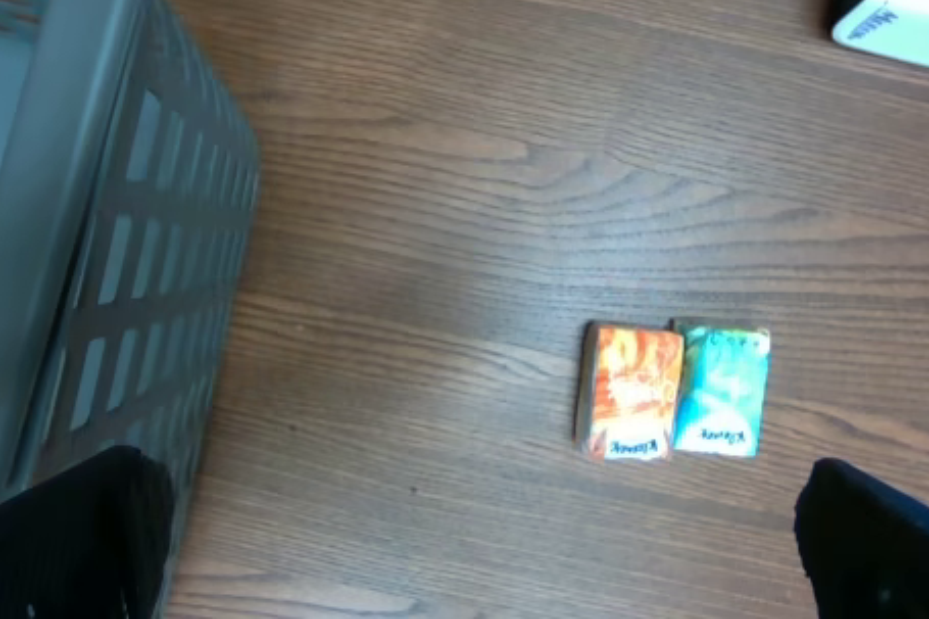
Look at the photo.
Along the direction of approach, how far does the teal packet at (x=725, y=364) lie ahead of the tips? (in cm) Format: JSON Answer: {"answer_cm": 24.0}
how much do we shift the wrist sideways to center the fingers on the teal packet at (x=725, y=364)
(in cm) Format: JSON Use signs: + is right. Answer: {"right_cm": 14.2}
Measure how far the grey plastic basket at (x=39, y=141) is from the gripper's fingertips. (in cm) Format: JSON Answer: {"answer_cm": 9.5}
